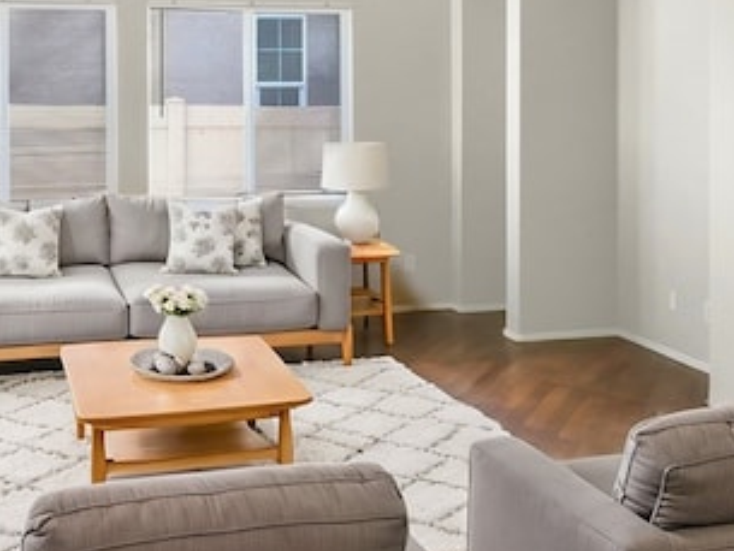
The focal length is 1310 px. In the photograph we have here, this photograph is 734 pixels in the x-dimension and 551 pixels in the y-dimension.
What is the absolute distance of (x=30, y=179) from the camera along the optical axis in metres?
7.84

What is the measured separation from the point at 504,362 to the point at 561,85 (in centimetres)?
167

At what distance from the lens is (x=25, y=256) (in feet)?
22.5

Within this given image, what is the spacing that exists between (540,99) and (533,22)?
44cm

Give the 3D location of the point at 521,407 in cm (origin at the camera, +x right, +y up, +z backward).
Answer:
(71, -61, -605)

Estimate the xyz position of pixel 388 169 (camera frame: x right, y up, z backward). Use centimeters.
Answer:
(14, 67, -823)

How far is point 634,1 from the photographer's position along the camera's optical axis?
7.27 metres

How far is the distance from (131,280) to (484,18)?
293cm

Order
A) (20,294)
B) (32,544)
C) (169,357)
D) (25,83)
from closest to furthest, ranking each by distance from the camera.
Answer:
1. (32,544)
2. (169,357)
3. (20,294)
4. (25,83)

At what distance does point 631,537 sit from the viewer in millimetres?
2411

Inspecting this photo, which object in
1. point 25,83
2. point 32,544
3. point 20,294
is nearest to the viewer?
point 32,544

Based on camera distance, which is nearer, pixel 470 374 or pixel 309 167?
pixel 470 374

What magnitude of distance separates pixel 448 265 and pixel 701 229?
2144 mm

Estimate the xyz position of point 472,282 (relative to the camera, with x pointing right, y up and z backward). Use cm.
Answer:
(69, -4, -844)

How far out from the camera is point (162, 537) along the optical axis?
2111 mm

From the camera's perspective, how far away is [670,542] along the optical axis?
2423mm

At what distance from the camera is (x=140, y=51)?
25.9ft

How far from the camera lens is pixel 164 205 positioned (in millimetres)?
7404

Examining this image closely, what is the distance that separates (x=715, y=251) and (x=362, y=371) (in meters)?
2.02

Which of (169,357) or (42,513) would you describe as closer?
(42,513)

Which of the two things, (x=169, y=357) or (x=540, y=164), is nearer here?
(x=169, y=357)

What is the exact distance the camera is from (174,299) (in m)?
5.14

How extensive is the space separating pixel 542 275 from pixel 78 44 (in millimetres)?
3099
